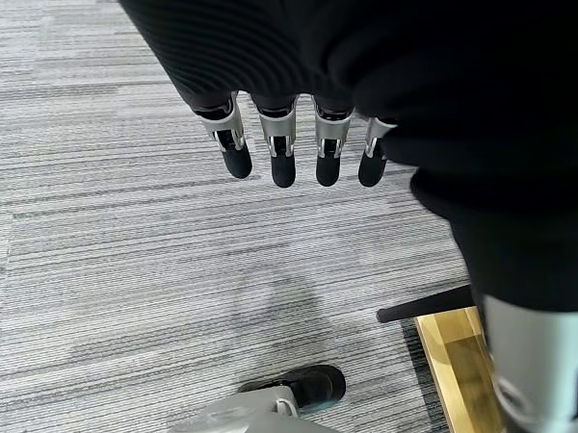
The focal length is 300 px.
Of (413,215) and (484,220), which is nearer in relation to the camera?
(484,220)

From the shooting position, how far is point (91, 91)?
70.0 centimetres

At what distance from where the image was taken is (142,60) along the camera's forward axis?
2.478 feet

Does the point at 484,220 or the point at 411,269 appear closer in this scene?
the point at 484,220

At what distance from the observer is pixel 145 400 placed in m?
0.475

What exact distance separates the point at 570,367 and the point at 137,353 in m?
0.571

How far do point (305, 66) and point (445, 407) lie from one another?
0.509 metres

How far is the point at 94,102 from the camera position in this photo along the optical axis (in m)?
0.690

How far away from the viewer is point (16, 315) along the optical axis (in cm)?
50.3

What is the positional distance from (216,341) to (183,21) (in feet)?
1.736

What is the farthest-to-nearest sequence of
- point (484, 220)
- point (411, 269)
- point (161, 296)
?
point (411, 269) > point (161, 296) > point (484, 220)

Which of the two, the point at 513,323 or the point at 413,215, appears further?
the point at 413,215

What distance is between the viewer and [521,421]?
85 mm

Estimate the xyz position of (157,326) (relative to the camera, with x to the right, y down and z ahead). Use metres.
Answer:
(-0.227, 0.191, 0.519)

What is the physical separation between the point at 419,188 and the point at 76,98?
2.704 feet

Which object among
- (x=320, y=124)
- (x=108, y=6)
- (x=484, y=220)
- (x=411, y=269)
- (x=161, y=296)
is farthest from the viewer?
(x=108, y=6)

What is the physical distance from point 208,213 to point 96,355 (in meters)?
0.304

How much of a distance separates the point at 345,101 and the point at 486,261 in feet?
0.315

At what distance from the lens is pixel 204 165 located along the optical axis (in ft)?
2.157

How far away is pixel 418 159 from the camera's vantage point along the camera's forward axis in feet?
0.213

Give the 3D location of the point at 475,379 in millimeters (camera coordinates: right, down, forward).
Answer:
(286, 250, 435)

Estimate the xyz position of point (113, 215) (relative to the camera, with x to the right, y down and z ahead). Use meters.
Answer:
(-0.333, -0.001, 0.590)

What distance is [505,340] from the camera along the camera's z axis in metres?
0.074
